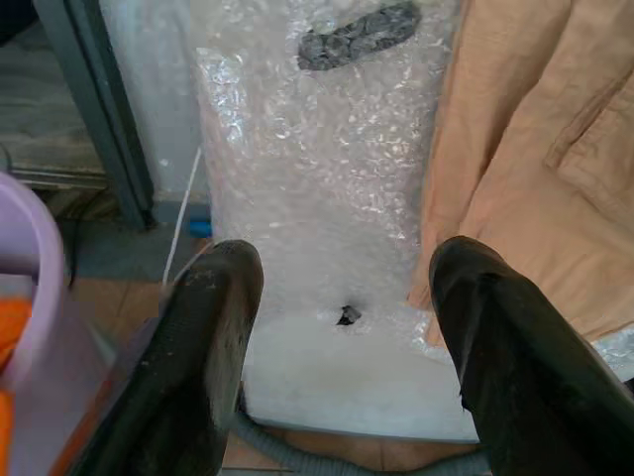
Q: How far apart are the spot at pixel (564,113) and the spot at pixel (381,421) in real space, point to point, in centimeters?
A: 61.7 centimeters
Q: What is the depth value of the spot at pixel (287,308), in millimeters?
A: 337 millimeters
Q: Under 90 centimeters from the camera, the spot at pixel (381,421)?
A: yes
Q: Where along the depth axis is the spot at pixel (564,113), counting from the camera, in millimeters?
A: 180 millimeters
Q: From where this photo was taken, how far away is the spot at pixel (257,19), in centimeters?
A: 17.5 centimeters
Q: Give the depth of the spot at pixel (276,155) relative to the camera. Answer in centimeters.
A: 21.7 centimeters
